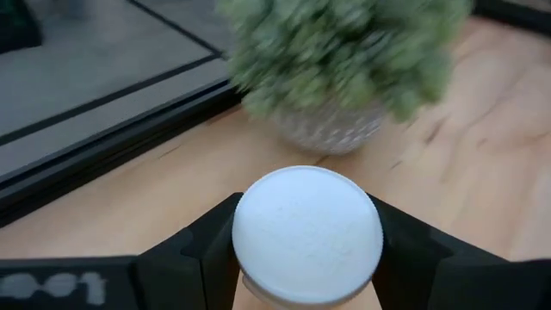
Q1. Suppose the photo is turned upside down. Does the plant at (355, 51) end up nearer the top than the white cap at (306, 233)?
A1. no

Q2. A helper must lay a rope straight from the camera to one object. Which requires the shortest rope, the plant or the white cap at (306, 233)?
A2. the white cap

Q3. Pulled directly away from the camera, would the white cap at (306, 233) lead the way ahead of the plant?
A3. no

